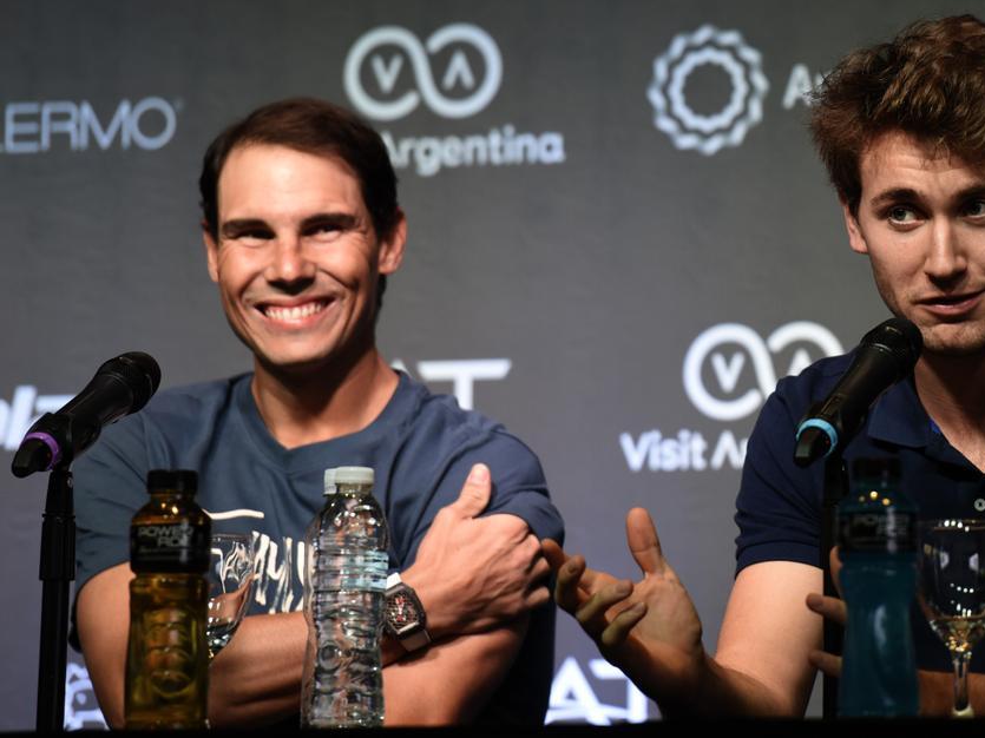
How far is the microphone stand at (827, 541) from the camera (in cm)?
581.5
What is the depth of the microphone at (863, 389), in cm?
581.3
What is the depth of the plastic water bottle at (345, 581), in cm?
601.4
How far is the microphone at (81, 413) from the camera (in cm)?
605.1
